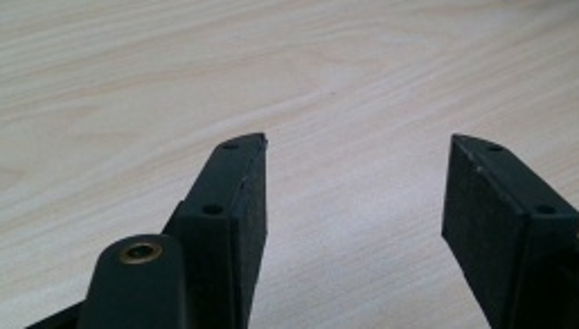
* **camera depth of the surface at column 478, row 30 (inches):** 9
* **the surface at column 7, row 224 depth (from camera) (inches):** 7
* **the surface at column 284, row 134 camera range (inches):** 7
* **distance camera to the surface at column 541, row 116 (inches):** 7
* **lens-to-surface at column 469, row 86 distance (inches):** 8
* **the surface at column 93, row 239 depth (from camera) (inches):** 6
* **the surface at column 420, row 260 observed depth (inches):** 6
